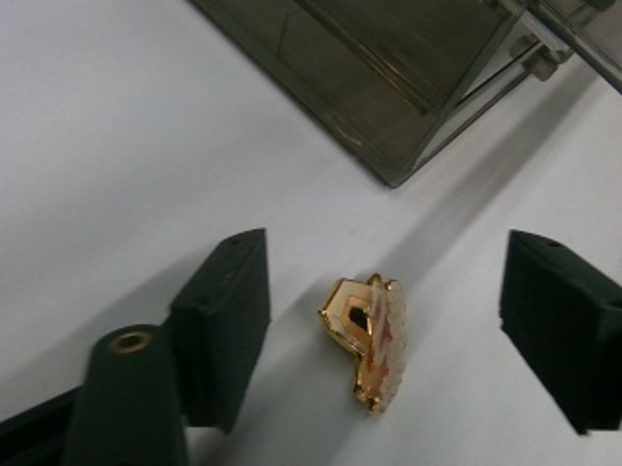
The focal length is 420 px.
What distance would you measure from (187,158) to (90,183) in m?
0.028

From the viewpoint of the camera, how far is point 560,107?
207 millimetres

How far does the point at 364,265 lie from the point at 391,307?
0.71 inches

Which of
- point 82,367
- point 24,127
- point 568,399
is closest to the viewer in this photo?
point 568,399

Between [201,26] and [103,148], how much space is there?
6.6 cm

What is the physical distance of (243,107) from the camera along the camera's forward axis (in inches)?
5.92

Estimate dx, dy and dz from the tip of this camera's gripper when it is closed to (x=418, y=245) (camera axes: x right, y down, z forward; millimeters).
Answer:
(17, -3, 30)

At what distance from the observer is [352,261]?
13.3cm

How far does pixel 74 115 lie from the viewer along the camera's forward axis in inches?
5.18

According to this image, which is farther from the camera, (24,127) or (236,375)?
(24,127)

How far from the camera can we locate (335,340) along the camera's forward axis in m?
0.119

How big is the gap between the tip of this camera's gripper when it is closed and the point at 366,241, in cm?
2.6

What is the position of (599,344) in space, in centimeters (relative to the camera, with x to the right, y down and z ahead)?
(4.6, 1.8, 6.3)

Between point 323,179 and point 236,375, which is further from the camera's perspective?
point 323,179

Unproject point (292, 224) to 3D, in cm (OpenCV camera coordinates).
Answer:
(-0.5, -0.3, 13.3)

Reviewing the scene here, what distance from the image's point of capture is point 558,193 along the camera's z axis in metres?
0.175

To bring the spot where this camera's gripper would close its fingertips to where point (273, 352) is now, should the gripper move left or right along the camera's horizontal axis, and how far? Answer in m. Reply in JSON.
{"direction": "left", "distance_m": 0.030}

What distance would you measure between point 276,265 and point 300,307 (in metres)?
0.014

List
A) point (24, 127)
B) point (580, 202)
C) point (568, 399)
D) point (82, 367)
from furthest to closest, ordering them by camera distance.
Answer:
point (580, 202) → point (24, 127) → point (82, 367) → point (568, 399)

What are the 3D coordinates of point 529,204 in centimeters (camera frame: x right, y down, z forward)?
(9.0, -1.2, 16.6)

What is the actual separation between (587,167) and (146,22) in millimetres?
198

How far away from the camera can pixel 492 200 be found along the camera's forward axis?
162mm

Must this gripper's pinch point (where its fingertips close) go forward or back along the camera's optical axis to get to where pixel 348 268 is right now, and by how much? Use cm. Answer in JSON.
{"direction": "forward", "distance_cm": 1.9}

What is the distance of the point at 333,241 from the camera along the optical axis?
0.440 feet

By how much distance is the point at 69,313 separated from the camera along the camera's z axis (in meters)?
0.106
